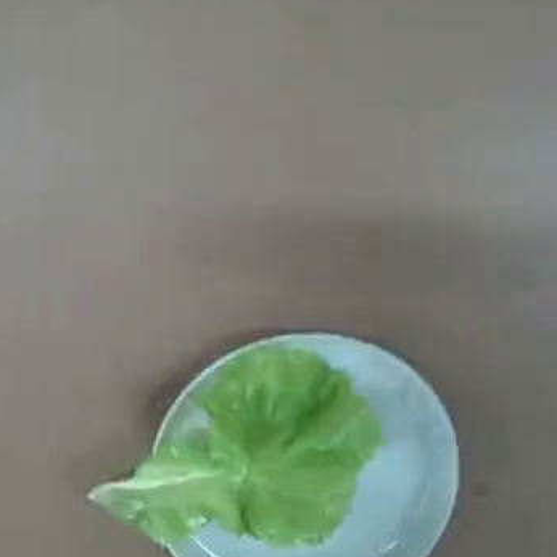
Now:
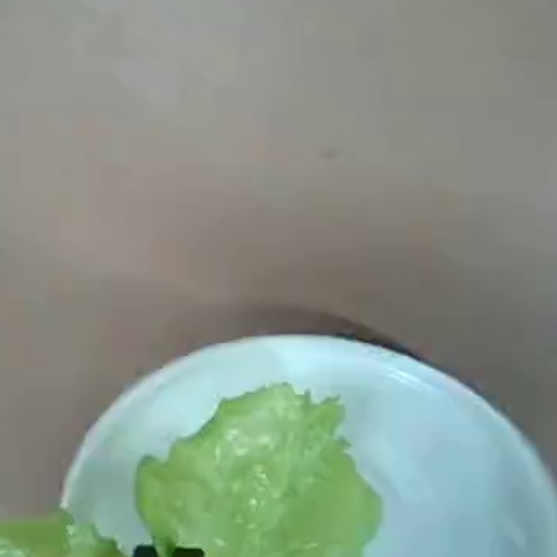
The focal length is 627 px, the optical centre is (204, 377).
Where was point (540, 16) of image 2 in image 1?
[290, 132]
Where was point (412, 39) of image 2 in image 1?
[231, 168]
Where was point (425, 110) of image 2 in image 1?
[255, 199]
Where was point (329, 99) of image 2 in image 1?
[201, 214]
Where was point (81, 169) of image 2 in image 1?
[80, 308]
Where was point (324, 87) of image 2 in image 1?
[196, 210]
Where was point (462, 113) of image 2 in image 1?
[275, 193]
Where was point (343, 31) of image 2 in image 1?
[193, 178]
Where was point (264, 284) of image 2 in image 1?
[211, 327]
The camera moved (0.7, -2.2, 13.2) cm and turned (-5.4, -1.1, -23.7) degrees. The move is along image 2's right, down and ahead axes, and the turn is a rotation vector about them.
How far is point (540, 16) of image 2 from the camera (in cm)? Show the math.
In image 1: (290, 132)
Lens distortion: small
With the camera's turn undone = (290, 132) rotated by (5.4, 1.1, 23.7) degrees = (413, 123)
Parallax in x = 413 - 540 = -127 px
Pixels from centre = 413 - 204 = 209 px
Depth = (focal length * move right - pixels from centre * move ahead) / parallax = (627 * 0.7 - 209 * 13.2) / (-127) = (438.9 - 2758.8) / (-127) = -2319.9 / (-127) = 18.3 cm
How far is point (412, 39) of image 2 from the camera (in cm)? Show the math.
In image 1: (231, 168)
Lens distortion: small
With the camera's turn undone = (231, 168) rotated by (5.4, 1.1, 23.7) degrees = (341, 134)
Parallax in y = 134 - 39 = 95 px
Pixels from centre = 134 - 377 = -243 px
Depth = (focal length * move down - pixels from centre * move ahead) / parallax = (627 * (-2.2) - (-243) * 13.2) / 95 = (-1379.4 - (-3207.6)) / 95 = 1828.2 / 95 = 19.2 cm
